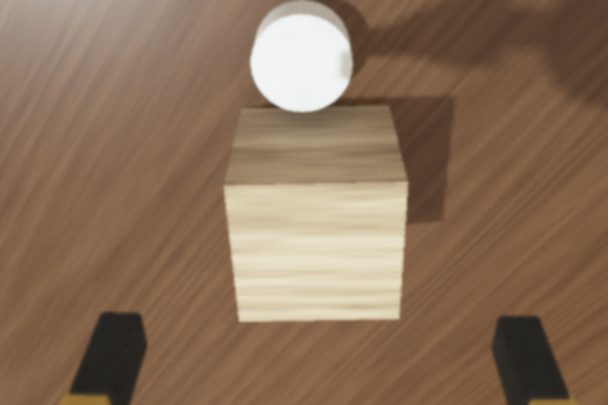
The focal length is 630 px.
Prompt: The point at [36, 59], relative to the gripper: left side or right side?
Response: left

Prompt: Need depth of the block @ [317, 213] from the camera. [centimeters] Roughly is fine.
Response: 21

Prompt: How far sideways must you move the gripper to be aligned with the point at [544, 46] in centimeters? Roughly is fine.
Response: right: 9

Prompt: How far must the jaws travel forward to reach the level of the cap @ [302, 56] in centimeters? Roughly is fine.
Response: 12

